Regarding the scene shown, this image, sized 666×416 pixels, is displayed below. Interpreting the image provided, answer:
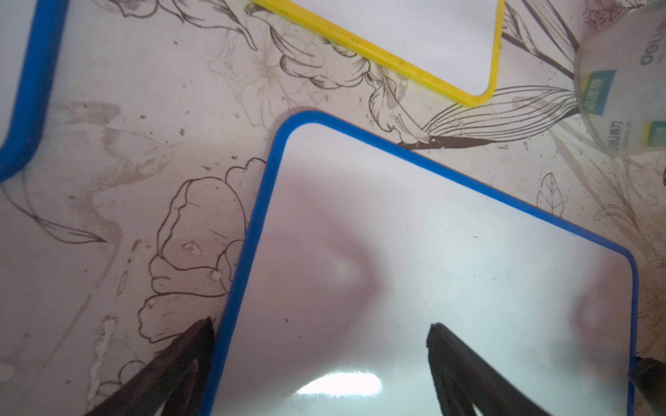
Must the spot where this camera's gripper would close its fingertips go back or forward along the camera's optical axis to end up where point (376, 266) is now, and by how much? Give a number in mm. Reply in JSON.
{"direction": "forward", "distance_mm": 23}

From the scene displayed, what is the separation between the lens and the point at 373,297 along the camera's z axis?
0.117 metres

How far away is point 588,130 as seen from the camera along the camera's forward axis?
0.179 m

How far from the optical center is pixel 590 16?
19.0cm

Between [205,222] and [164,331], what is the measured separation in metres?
0.041

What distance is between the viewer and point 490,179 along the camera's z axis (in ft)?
0.477

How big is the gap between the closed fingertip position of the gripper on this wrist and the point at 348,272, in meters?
0.029

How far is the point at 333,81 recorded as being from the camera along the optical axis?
118 mm

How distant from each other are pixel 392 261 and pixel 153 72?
13.3cm

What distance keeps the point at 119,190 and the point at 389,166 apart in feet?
0.390

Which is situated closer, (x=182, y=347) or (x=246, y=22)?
(x=182, y=347)

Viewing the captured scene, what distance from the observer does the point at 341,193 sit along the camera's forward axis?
0.115 metres

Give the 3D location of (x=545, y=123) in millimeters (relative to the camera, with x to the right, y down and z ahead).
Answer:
(158, -53, 164)

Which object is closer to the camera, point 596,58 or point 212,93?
point 212,93

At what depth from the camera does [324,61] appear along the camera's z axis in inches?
4.62

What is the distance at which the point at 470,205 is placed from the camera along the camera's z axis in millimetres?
139

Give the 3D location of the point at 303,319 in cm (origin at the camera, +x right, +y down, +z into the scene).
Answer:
(-0.8, 4.9, 10.6)

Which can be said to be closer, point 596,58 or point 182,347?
point 182,347

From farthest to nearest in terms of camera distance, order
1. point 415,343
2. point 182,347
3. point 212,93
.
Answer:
1. point 415,343
2. point 212,93
3. point 182,347

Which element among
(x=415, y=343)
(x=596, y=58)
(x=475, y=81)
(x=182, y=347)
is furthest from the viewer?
(x=596, y=58)

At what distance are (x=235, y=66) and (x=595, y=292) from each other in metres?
0.271

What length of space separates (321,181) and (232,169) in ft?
0.132

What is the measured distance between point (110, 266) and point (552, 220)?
248 millimetres

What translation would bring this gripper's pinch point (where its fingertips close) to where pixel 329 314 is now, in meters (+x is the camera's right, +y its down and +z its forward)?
(0.003, -0.002, 0.014)

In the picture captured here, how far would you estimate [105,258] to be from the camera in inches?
3.40

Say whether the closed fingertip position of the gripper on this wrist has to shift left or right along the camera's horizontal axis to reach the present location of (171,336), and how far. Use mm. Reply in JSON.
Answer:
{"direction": "left", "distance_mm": 58}

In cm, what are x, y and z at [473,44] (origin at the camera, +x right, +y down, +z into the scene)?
(9.7, -9.5, 14.8)
